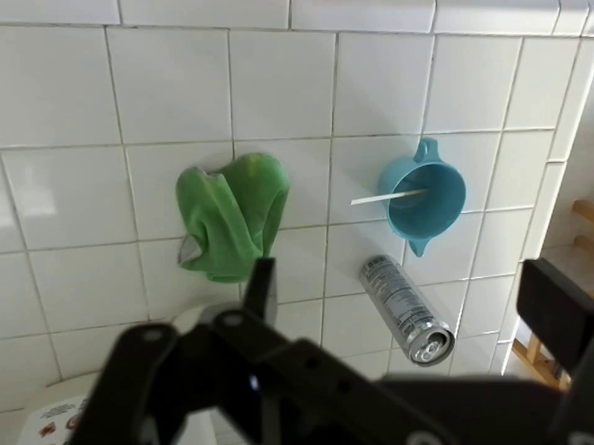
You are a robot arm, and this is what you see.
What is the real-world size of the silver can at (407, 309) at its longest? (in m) 0.156 meters
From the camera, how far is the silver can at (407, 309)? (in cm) 50.5 centimeters
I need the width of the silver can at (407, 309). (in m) 0.053 meters
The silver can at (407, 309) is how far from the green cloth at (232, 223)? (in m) 0.215 meters
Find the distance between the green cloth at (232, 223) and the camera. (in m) 0.493 meters
